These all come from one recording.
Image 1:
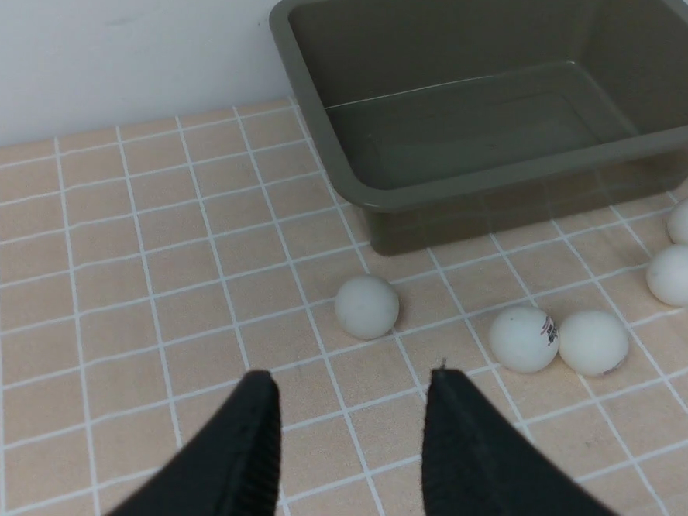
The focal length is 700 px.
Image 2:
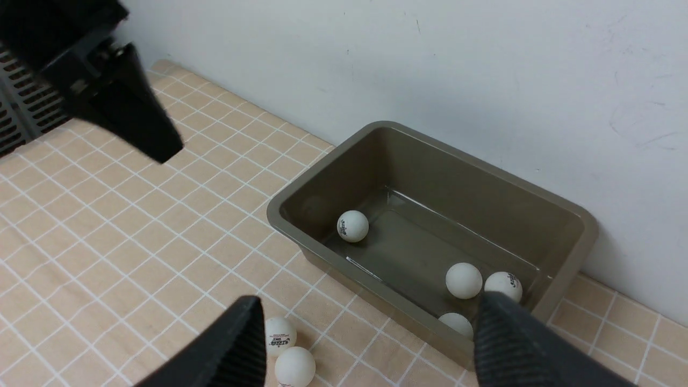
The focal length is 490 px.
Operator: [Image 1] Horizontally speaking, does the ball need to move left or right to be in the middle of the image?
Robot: left
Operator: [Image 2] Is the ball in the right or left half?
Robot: right
